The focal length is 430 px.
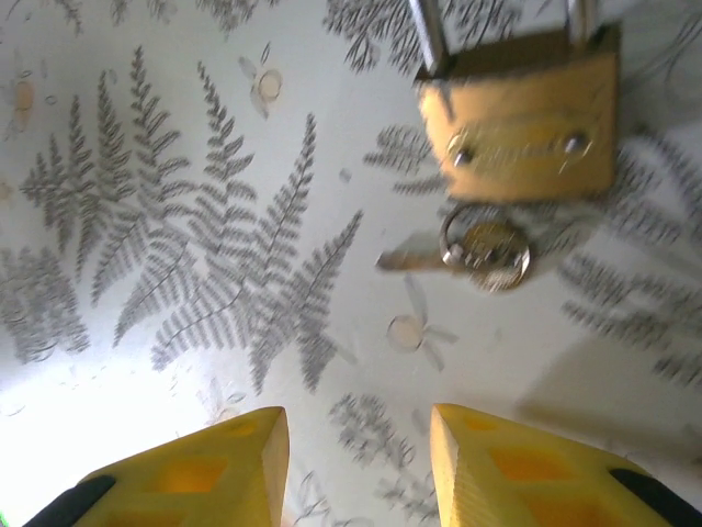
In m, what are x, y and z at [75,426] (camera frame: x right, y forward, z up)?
(-0.115, 0.175, -0.067)

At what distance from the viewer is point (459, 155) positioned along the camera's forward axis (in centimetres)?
7.7

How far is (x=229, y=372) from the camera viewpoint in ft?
0.427

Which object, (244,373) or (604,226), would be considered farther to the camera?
(244,373)

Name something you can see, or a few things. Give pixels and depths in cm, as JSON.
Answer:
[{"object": "padlock", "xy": [516, 122], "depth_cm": 6.8}, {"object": "key", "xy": [466, 251], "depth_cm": 9.3}]

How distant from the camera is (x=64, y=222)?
16.5 cm

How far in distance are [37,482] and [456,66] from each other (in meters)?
0.243

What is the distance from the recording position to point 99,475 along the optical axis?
0.065m

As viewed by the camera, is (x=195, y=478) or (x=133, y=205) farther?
(x=133, y=205)

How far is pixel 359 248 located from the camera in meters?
0.105

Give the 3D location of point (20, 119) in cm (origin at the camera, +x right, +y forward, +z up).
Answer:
(-13.7, 17.4, 5.9)

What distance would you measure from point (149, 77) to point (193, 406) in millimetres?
107

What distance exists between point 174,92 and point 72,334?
0.106 metres

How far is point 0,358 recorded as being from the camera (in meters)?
0.200

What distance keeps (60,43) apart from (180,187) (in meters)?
0.082

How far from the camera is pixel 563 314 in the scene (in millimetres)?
85

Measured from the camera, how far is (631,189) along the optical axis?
0.255 feet

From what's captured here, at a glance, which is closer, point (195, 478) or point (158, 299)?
point (195, 478)
